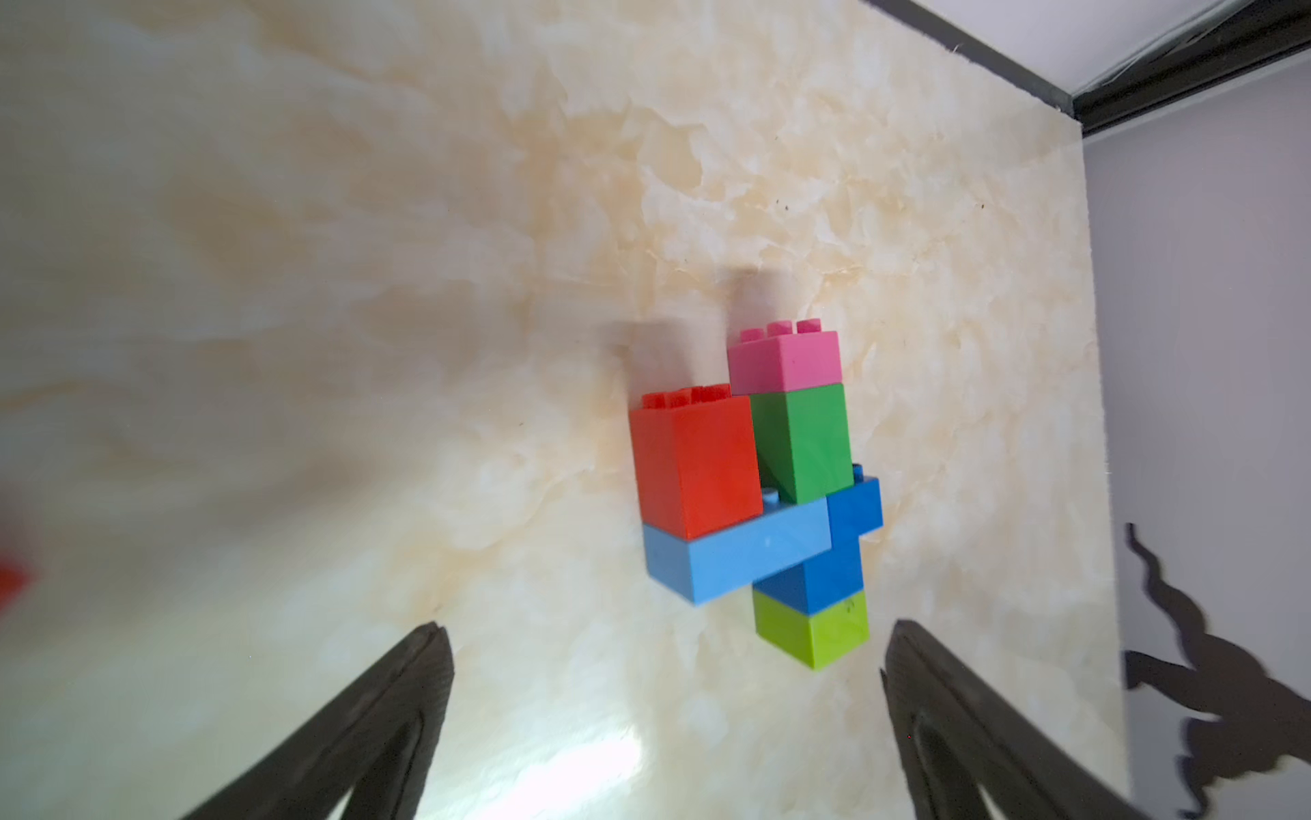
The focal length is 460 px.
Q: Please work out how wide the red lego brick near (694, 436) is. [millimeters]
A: 43 mm
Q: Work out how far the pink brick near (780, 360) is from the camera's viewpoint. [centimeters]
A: 17.3 cm
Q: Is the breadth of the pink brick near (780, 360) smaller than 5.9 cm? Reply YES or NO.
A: YES
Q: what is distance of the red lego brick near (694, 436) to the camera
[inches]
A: 6.0 in
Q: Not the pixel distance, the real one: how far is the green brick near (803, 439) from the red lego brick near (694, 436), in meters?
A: 0.050 m
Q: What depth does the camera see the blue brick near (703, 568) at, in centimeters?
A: 15.1 cm
